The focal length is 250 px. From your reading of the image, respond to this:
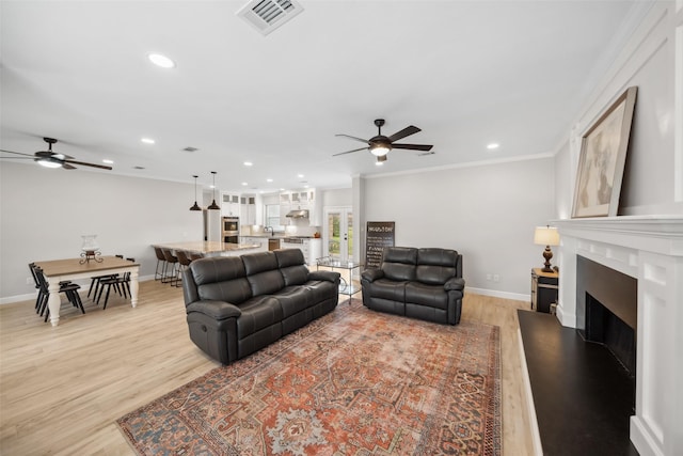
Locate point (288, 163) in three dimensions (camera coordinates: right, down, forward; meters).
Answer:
(-1.12, -1.36, 5.29)

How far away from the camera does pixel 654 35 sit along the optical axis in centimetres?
148

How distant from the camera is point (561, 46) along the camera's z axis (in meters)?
1.80

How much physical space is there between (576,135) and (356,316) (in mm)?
3665

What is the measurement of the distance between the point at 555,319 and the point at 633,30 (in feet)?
8.88

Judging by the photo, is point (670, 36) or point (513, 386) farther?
point (513, 386)

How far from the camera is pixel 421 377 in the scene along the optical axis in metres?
2.42

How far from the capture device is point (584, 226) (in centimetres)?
212

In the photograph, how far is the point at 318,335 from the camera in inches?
129

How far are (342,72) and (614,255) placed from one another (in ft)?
8.06

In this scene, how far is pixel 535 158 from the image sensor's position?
4.48 meters

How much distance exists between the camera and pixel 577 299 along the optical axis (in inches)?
103

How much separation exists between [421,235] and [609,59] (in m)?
4.13

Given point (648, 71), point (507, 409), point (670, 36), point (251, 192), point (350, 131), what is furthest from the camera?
point (251, 192)

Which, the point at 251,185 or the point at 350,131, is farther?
the point at 251,185

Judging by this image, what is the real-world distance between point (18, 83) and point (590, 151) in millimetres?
5326

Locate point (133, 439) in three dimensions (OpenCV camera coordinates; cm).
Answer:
(-146, 148, 175)

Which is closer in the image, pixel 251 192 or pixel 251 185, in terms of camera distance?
pixel 251 185

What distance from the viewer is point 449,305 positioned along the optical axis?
3.53 meters

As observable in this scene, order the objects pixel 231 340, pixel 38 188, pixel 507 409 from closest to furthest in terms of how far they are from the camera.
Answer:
pixel 507 409 → pixel 231 340 → pixel 38 188

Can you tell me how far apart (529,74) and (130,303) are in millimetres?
6679

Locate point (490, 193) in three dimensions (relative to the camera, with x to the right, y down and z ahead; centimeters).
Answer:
(295, -68, 493)

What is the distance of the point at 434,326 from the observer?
11.7 feet
